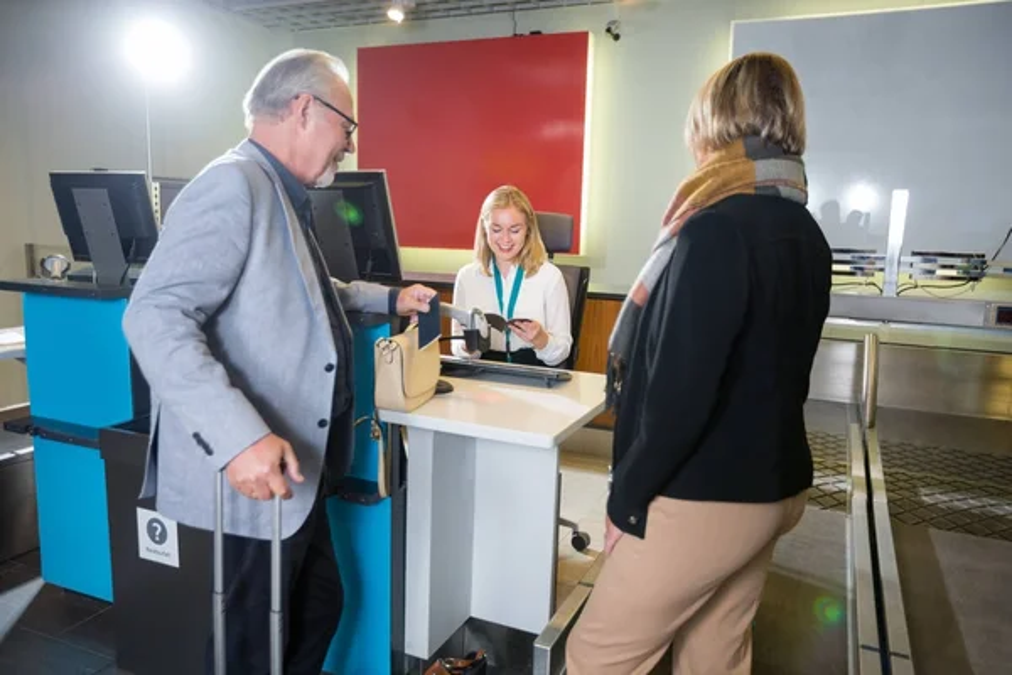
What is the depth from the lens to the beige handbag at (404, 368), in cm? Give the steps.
Opposite edges: (412, 323), (412, 411)
Actual size parallel to the image plane ≈ 20.7 cm
Apparent size = 411 − 323 = 88 px
Focal length ≈ 740 px
Distance = focal length × actual size ÷ apparent size = 740 × 20.7 ÷ 88 = 174.1 cm
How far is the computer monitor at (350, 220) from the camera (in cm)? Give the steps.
Opposite edges: (347, 170), (363, 280)
Actual size parallel to the image plane ≈ 32.6 cm
Apparent size = √((363 − 347)² + (280 − 170)²) = 111 px
Distance = focal length × actual size ÷ apparent size = 740 × 32.6 ÷ 111 = 217.3 cm
